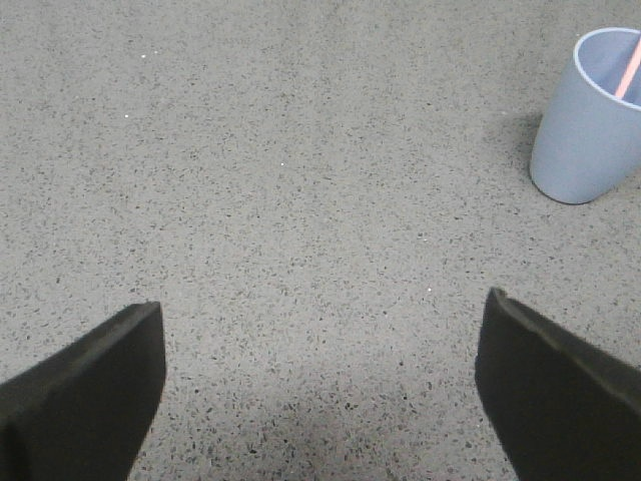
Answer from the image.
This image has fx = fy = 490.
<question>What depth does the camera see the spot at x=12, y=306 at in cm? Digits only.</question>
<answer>30.5</answer>
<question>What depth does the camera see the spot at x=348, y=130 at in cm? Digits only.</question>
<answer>40.0</answer>
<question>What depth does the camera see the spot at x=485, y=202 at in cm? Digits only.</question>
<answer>36.5</answer>
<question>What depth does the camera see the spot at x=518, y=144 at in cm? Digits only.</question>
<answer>39.9</answer>
